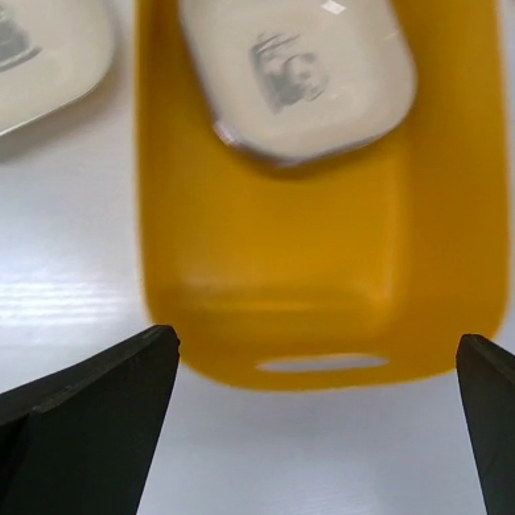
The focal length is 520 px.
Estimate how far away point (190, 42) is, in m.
0.32
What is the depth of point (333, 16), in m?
0.36
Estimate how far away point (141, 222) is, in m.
0.28
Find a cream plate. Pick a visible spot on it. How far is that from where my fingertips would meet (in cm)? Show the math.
Where the fingertips would meet: at (314, 341), depth ≈ 14.9 cm
Cream plate: at (301, 54), depth ≈ 36.2 cm
Ahead = object depth - fingertip depth = 36.2 - 14.9 = 21.3 cm
Right of the fingertips ≈ -1.7 cm
Down from the fingertips ≈ -17.7 cm
Straight-line distance = √(ahead² + right² + down²) = √(21.3² + (-1.7)² + (-17.7)²) = 27.7 cm
